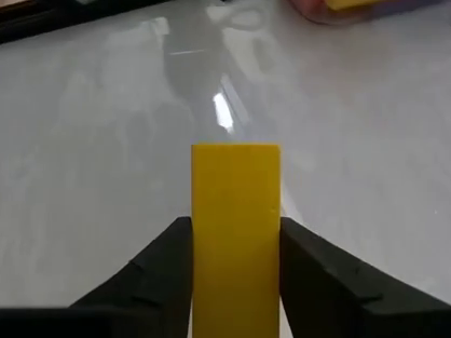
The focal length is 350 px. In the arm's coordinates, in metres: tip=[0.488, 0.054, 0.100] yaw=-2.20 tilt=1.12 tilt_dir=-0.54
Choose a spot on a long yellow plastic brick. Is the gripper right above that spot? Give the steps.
Long yellow plastic brick: pixel (236, 229)
Spot straight below the gripper: (231, 234)
Offset right in the image ~ 0.002 m
Offset up in the image ~ -0.006 m
Image right, in the arm's axes = (cos(yaw), sin(yaw)) = (cos(-2.20), sin(-2.20)) = (-0.589, -0.808)
Image up, in the arm's axes = (-sin(yaw), cos(yaw)) = (0.808, -0.589)
Move = offset right * image right + offset up * image up = 0.002 * (-0.589, -0.808) + (-0.006) * (0.808, -0.589) = (-0.006, 0.002) m
Target = tip + move = (0.488, 0.054) + (-0.006, 0.002) = (0.482, 0.056) m
Length of the move = sqrt((-0.006)**2 + 0.002**2) = 0.006 m
Lined up (within 0.02 m)? 0.006 < 0.02, so yes
